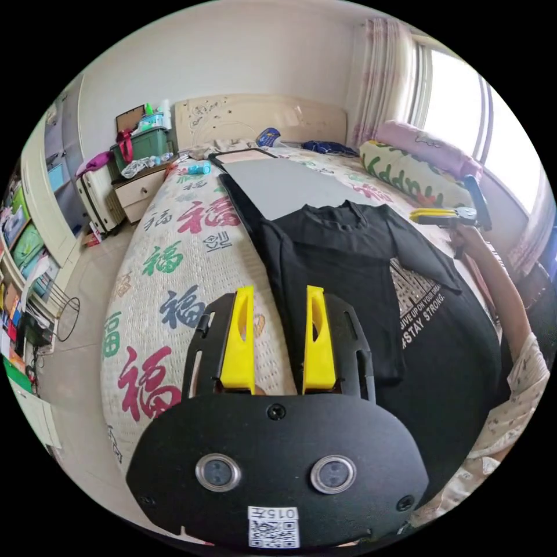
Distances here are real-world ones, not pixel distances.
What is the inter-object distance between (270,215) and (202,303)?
1.200 ft

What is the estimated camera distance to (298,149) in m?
1.794

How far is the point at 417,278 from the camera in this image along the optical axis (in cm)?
38.4

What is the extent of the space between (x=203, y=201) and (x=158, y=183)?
51.79 inches

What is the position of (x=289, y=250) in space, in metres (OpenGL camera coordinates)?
(0.021, 0.083, -0.414)

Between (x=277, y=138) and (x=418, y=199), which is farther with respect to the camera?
(x=277, y=138)

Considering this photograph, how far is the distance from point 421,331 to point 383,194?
3.336 feet

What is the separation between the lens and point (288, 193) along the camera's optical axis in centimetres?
67.5

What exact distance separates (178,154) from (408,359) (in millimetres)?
2799

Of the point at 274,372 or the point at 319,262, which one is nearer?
the point at 274,372

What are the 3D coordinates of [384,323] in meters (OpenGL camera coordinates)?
(0.219, -0.087, -0.298)

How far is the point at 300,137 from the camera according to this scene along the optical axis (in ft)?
6.523

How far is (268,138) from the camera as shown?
177.8 cm

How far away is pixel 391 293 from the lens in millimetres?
347

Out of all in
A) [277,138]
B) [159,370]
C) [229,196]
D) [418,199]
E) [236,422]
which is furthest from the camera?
[277,138]

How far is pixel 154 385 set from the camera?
0.206 m

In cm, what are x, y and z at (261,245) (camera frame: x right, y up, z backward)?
(-5.3, 10.0, -42.9)

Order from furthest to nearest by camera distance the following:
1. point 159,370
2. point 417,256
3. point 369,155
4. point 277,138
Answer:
point 277,138, point 369,155, point 417,256, point 159,370

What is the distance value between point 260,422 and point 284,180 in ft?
3.194

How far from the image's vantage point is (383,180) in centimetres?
122.4

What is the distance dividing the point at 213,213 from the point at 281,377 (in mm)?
600

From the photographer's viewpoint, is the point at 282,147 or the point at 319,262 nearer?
the point at 319,262

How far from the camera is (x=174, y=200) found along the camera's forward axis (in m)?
0.669
